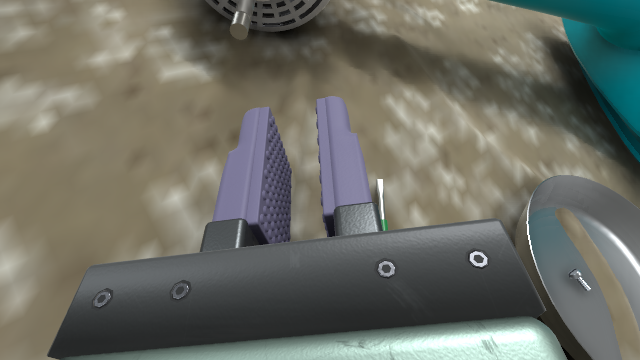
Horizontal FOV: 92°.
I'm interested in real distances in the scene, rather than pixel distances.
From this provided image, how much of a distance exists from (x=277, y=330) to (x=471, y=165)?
206mm

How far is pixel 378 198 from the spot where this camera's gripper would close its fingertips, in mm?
65

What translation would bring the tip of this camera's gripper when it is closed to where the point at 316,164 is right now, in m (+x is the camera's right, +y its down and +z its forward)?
(0.005, 0.008, 0.053)

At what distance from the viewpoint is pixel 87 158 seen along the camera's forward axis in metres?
0.146

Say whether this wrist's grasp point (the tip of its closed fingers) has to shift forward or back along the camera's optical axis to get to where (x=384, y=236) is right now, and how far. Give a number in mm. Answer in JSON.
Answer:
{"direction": "back", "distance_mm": 63}

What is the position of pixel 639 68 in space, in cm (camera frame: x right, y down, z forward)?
(27.3, -9.5, 26.6)

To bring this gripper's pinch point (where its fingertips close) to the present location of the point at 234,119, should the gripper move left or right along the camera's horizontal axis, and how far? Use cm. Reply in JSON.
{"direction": "left", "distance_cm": 4.3}

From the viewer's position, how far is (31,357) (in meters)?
0.107

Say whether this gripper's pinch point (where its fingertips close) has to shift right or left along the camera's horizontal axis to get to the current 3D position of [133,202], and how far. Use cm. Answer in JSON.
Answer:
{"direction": "left", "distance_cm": 7.8}

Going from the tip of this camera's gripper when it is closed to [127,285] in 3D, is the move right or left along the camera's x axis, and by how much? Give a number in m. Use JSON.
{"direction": "left", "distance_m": 0.035}

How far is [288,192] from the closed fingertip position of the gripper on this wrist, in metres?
0.023

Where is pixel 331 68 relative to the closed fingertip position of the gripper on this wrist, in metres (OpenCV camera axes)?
(0.016, -0.066, 0.101)

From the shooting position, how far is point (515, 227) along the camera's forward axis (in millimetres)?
205

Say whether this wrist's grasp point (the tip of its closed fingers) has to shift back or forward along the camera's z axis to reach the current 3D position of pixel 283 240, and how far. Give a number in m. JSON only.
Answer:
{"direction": "back", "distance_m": 0.020}

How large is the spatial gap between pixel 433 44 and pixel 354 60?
9.9 centimetres

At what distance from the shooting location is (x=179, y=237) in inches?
5.53

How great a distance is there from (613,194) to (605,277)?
6.0 cm

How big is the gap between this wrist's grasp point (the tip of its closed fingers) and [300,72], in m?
0.097

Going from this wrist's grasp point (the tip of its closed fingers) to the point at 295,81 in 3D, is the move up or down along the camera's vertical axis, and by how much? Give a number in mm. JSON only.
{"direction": "up", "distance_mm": 48}

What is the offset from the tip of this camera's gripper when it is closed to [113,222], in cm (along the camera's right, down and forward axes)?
(-8.3, 3.6, 0.6)
